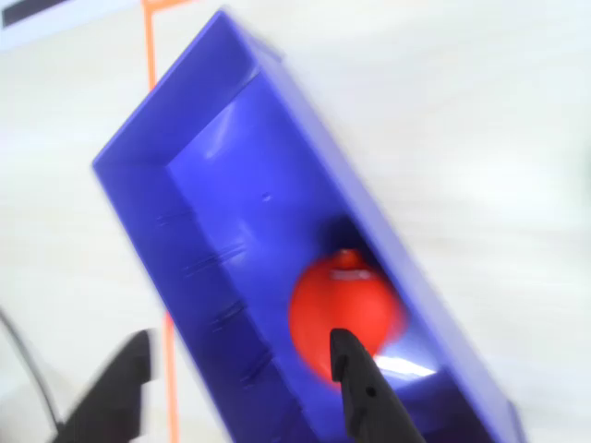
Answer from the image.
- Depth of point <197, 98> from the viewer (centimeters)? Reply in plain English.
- Along the camera's viewing axis, point <197, 98> is 20.7 centimeters out.
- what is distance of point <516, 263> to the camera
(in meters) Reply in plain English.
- In this image, the depth of point <516, 263> is roughly 0.156 meters.
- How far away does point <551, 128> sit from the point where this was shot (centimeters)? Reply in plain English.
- Point <551, 128> sits 15.0 centimeters from the camera.
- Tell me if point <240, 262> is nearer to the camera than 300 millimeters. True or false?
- True.
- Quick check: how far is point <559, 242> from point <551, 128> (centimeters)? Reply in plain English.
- Measured in 3D, the distance from point <559, 242> to point <551, 128> is 5.4 centimeters.
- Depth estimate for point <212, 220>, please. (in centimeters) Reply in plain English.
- The depth of point <212, 220> is 23.7 centimeters.
